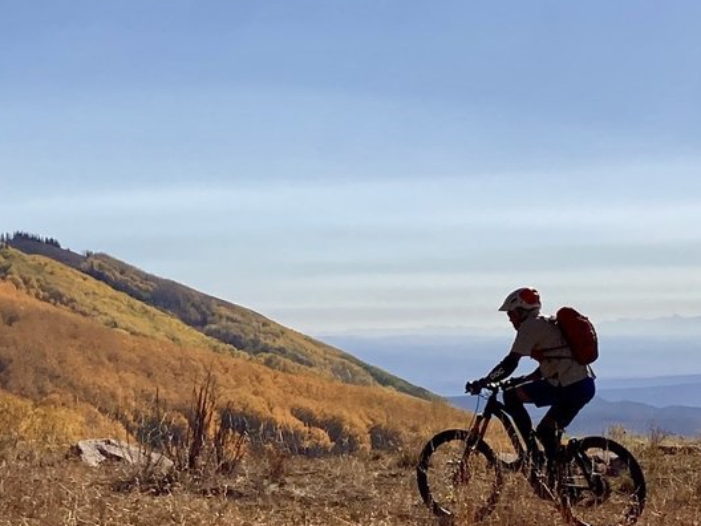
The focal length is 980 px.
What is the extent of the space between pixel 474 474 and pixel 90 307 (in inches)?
1814

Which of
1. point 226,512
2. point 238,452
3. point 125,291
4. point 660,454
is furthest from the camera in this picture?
point 125,291

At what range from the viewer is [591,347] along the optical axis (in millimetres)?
7794

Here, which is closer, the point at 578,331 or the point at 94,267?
the point at 578,331

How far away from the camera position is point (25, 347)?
2886 cm

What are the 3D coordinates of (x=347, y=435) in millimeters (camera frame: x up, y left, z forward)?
(-5118, 114, 29377)

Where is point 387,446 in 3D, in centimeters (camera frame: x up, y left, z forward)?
(-285, -56, 1534)

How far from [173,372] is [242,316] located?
46519 millimetres

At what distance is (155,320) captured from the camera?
5627 cm

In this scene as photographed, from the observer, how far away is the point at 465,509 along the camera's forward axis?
22.3 ft

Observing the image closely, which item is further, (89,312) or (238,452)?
(89,312)

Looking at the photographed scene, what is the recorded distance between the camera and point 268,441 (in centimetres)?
1244

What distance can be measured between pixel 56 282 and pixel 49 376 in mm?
28391

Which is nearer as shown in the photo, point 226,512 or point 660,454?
point 226,512

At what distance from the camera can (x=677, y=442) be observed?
15010mm

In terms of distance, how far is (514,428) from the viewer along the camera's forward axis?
8214mm

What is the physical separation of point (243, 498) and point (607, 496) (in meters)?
3.30

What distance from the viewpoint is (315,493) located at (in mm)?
9621

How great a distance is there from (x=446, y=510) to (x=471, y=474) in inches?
14.7

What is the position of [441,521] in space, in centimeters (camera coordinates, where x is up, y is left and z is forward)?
(-195, -68, 753)

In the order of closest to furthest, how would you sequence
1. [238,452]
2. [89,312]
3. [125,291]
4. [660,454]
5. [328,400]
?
1. [238,452]
2. [660,454]
3. [328,400]
4. [89,312]
5. [125,291]

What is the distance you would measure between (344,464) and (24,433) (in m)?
4.99

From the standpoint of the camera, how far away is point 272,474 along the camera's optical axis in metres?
10.7
